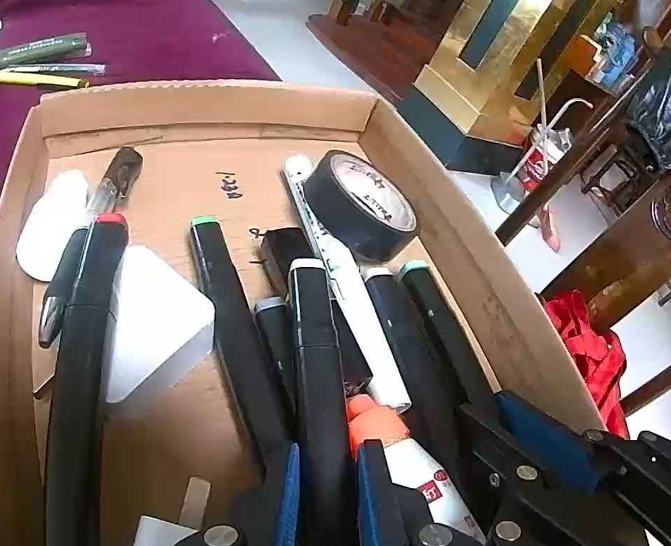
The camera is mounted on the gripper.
foreground pick, the spot at pixel [607, 177] vs the spot at pixel [377, 179]:
the spot at pixel [377, 179]
depth gap the spot at pixel [240, 7] vs the spot at pixel [5, 46]:
2482 mm
nearer of the spot at pixel [530, 494] and the spot at pixel [290, 44]:
the spot at pixel [530, 494]
depth of the spot at pixel [399, 479]:
119 mm
